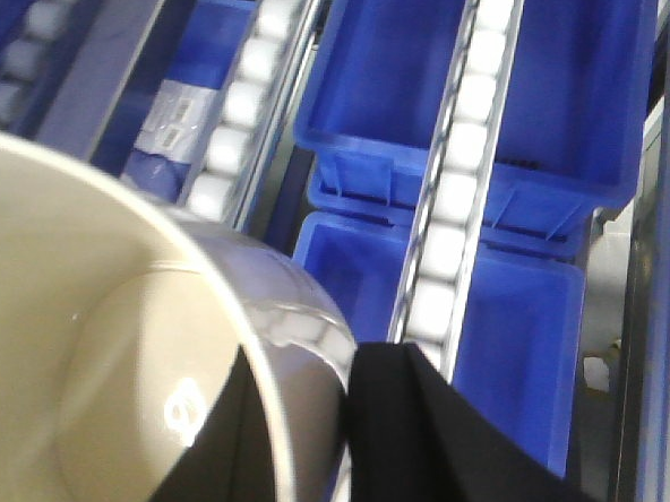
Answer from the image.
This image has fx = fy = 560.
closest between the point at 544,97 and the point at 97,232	The point at 97,232.
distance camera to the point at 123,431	17.3 centimetres.
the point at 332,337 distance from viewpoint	11.6 centimetres.
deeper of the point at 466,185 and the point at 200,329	The point at 466,185.
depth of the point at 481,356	76.3 centimetres.
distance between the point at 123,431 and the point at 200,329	3.8 centimetres.
